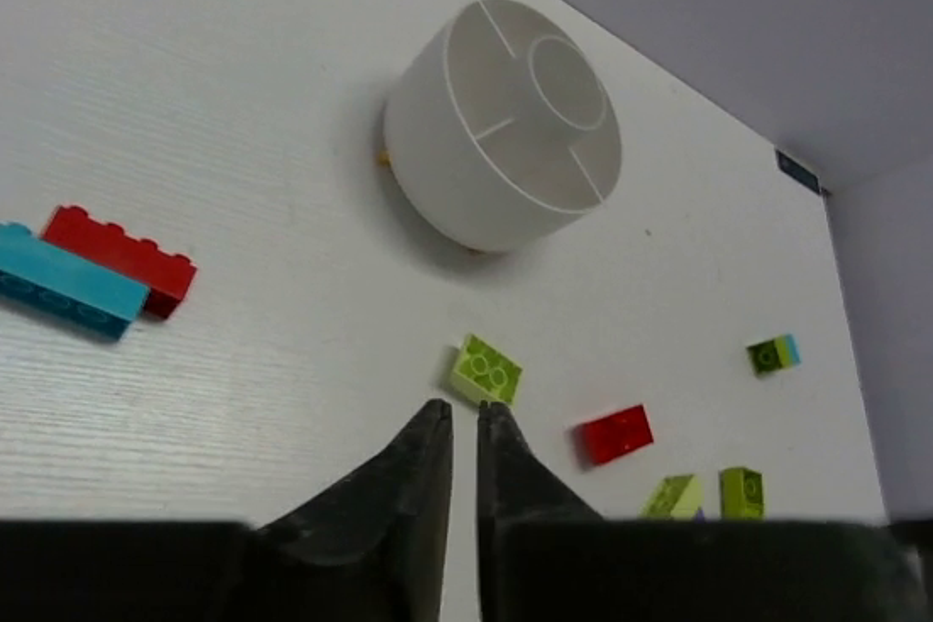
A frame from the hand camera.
<question>Would the cyan lego at 21,266 remain out ahead of the end effector after it moves 10 inches forward?
A) No
B) Yes</question>
<answer>A</answer>
<question>For the cyan lego at 21,266, what's the left/right correction for the gripper?
A) right 7.6 inches
B) left 7.6 inches</question>
<answer>B</answer>
<question>Operator question: is the red lego at 70,231 on the right of the gripper?
A) Yes
B) No</question>
<answer>B</answer>
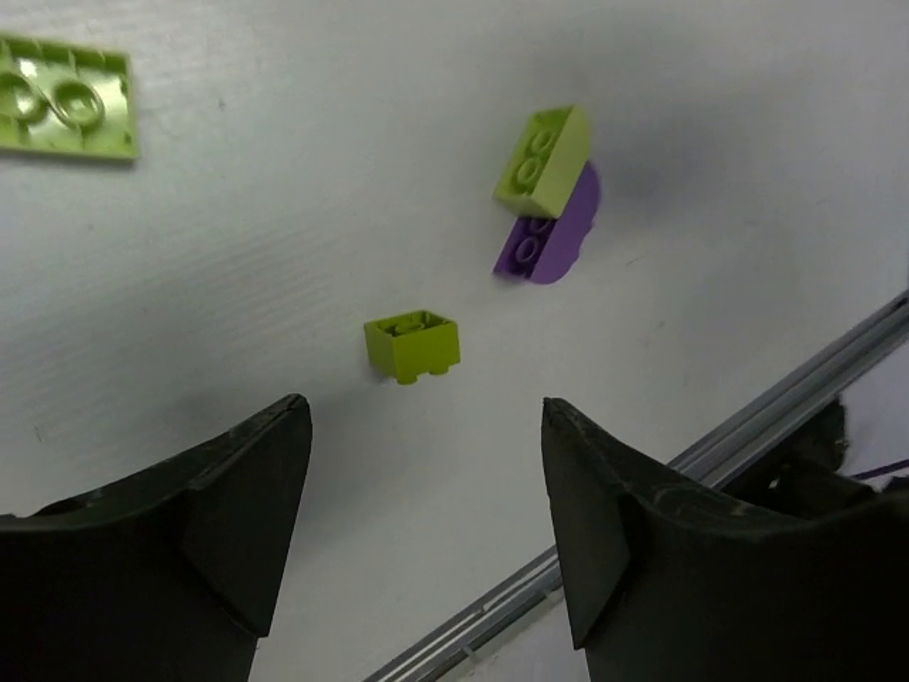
<question>Would the curved purple brick at 541,252 remain out ahead of the end effector after it moves 2 inches forward?
A) No
B) Yes</question>
<answer>B</answer>
<question>For the small lime green brick at 412,344, what's the left/right correction for the gripper?</question>
<answer>left 0.3 inches</answer>
<question>Operator question: is the curved purple brick at 541,252 on the right of the gripper?
A) No
B) Yes</question>
<answer>B</answer>
